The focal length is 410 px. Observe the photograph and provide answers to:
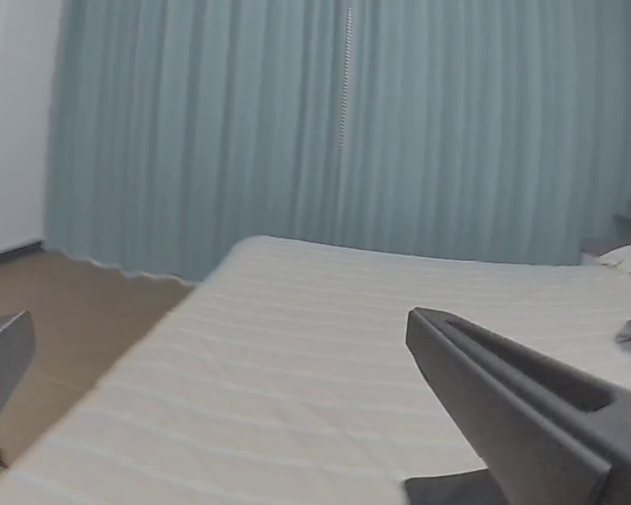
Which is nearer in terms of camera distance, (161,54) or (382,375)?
(382,375)

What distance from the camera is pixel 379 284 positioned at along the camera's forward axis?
1.334 metres

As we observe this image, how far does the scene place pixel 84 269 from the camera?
6.713 ft

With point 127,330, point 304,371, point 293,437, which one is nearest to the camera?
point 293,437

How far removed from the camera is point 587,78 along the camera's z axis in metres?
1.791

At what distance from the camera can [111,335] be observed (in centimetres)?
151.5

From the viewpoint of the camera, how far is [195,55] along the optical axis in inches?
71.17

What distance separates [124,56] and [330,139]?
1186mm

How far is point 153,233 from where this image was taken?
2072 millimetres

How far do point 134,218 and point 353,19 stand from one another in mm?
1534

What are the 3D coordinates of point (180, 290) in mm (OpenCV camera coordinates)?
(-681, 218, 2069)

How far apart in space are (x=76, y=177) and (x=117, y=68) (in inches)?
26.13

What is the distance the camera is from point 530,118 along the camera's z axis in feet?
6.082

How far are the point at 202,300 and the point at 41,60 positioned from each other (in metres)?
1.761

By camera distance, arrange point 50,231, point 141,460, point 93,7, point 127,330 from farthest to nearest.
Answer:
point 50,231, point 93,7, point 127,330, point 141,460

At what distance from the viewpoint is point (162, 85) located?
1.856 metres

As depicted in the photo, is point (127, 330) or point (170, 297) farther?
point (170, 297)

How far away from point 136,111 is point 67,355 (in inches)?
49.81

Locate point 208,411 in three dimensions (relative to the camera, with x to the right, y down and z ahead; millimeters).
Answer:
(-152, 249, 620)

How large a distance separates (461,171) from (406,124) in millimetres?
348

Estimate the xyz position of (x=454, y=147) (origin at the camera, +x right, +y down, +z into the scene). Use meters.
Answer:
(0.669, -0.464, 1.900)

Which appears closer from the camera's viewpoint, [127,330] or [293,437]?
[293,437]

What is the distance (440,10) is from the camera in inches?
67.76
